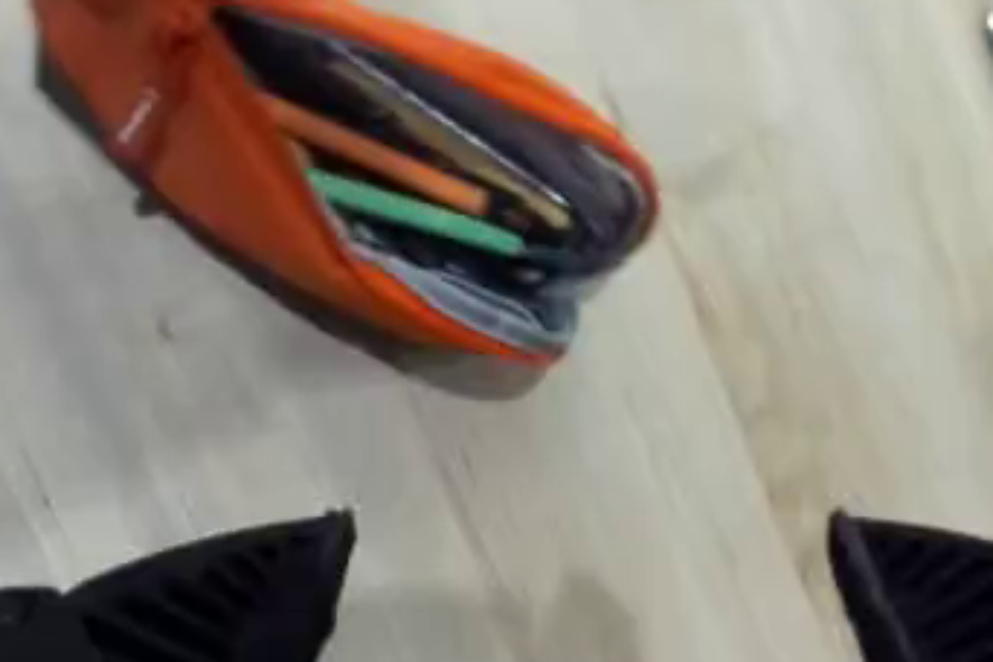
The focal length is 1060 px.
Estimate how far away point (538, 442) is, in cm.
45.9
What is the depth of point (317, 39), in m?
0.35
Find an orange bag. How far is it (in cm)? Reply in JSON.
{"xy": [210, 65], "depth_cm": 33.3}
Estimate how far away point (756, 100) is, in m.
0.50
